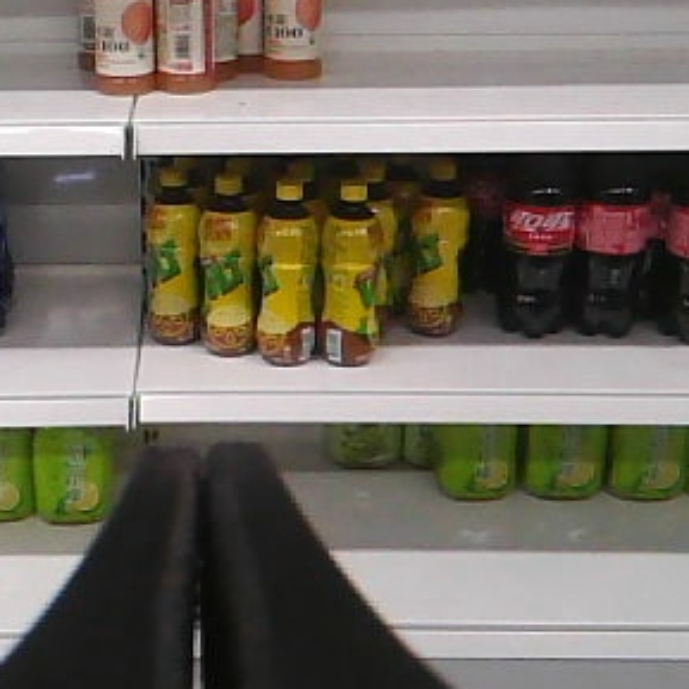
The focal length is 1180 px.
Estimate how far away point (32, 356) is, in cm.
134.4
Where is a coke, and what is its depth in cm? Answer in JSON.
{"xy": [542, 196], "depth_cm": 131.2}
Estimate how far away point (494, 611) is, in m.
1.300
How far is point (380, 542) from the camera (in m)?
1.414
